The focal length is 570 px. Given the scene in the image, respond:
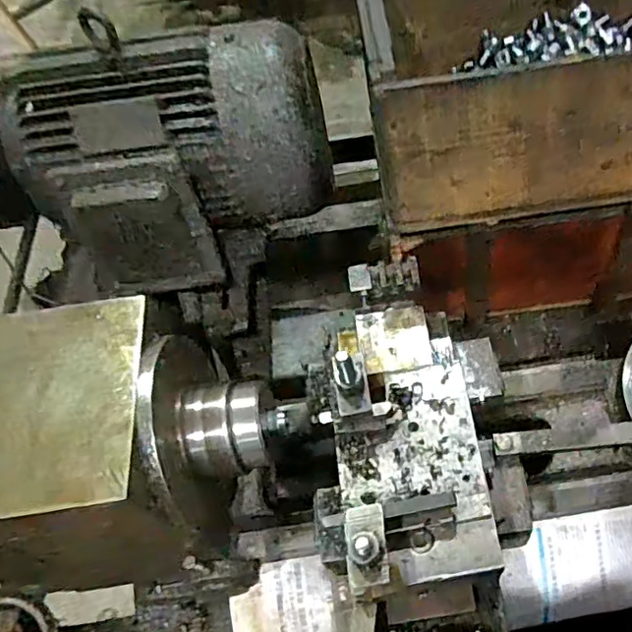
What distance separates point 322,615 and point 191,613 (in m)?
0.146

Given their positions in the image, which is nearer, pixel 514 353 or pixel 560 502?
pixel 560 502

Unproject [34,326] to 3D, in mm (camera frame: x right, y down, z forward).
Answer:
(-188, 14, 447)

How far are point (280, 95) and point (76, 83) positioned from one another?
19.9cm

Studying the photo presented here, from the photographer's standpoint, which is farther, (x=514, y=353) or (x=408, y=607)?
(x=514, y=353)

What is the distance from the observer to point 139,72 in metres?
0.652

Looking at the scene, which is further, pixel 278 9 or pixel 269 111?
pixel 278 9

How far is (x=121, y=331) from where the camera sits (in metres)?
0.435

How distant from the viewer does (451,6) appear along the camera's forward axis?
66.9 centimetres

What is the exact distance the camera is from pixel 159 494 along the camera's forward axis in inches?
15.12

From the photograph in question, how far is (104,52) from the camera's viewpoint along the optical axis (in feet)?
2.115

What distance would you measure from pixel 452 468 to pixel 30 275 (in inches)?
20.83

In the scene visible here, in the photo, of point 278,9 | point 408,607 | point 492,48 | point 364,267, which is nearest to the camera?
point 408,607

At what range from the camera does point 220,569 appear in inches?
18.90

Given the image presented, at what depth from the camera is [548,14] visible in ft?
2.128

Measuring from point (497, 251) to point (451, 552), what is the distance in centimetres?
40.1

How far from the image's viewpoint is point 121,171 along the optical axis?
0.596 meters

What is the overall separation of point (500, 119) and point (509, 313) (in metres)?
0.277

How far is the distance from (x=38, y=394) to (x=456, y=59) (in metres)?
0.566

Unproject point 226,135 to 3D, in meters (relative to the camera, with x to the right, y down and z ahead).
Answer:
(-0.076, -0.166, 0.615)

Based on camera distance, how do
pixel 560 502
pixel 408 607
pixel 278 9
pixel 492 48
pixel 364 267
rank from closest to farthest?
pixel 408 607
pixel 560 502
pixel 364 267
pixel 492 48
pixel 278 9

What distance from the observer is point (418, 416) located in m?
0.450

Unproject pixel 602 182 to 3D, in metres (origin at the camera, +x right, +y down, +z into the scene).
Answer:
(0.282, -0.129, 0.542)
